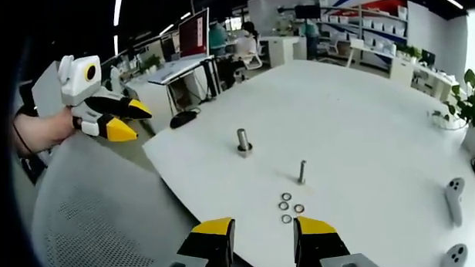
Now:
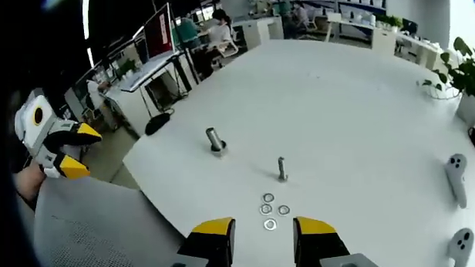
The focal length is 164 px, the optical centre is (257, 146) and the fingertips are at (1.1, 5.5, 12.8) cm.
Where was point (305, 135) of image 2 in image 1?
[323, 147]
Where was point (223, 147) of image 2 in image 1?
[249, 149]
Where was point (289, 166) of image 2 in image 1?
[307, 170]
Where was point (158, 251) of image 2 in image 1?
[169, 233]
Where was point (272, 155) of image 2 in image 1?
[293, 161]
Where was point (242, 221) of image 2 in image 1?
[259, 215]
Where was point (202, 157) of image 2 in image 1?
[226, 155]
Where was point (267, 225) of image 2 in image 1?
[283, 220]
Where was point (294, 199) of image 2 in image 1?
[310, 200]
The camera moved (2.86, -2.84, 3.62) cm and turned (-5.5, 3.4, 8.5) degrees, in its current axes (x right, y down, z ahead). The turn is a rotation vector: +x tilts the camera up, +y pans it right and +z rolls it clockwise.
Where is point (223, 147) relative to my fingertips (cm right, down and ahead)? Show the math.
In image 1: (249, 149)
Lens distortion: small
With the camera's turn undone = (249, 149) rotated by (5.5, -3.4, -8.5) degrees = (239, 135)
Disparity in x = 239 - 223 = 16 px
Pixels from centre = 239 - 257 = -18 px
Depth = (focal length * move right - pixels from centre * move ahead) / disparity = (164 * 2.86 - (-18) * 3.62) / 16 = (469.04 - (-65.16)) / 16 = 534.2 / 16 = 33.4 cm
Right of the camera: about -7.1 cm
Down from the camera: about 0.3 cm
From the fingertips = (right, down, depth) - fingertips = (-7.1, 0.3, 33.4) - (1.1, 5.5, 12.8) = (-8.2, -5.2, 20.6) cm
Between the fingers? no
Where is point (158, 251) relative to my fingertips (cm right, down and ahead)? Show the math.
In image 1: (169, 233)
Lens distortion: too large to triangulate
Depth: about 21.6 cm
Right of the camera: about -18.6 cm
Down from the camera: about 19.8 cm
From the fingertips = (right, down, depth) - fingertips = (-18.6, 19.8, 21.6) - (1.1, 5.5, 12.8) = (-19.7, 14.3, 8.8) cm
Between the fingers? no
